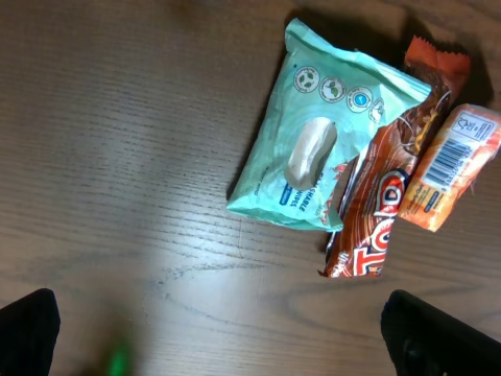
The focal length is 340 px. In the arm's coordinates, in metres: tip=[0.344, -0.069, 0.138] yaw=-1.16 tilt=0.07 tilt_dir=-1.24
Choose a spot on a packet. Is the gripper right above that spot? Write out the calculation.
Packet: pixel (340, 94)
Spot straight below the gripper: (203, 140)
Error right in the picture ≈ 0.071 m
Error up in the picture ≈ 0.039 m
Picture right, in the arm's axes = (cos(yaw), sin(yaw)) = (cos(-1.16), sin(-1.16)) = (0.399, -0.917)
Picture up, in the arm's axes = (-sin(yaw), cos(yaw)) = (0.917, 0.399)
Move = error right × picture right + error up × picture up = 0.071 × (0.399, -0.917) + 0.039 × (0.917, 0.399) = (0.064, -0.050) m
New position = tip + move = (0.344, -0.069) + (0.064, -0.050) = (0.408, -0.119) m
Length of the move = √(0.064² + (-0.050)²) = 0.081 m
Lined up (within 0.02 m)? 0.081 ≥ 0.02, so no
